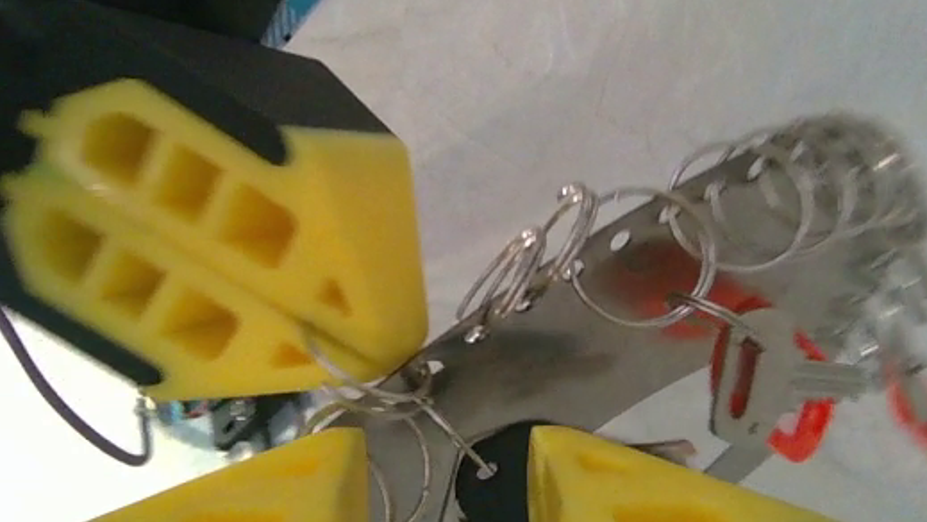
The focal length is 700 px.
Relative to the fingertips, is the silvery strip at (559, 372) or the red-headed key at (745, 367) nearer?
The silvery strip
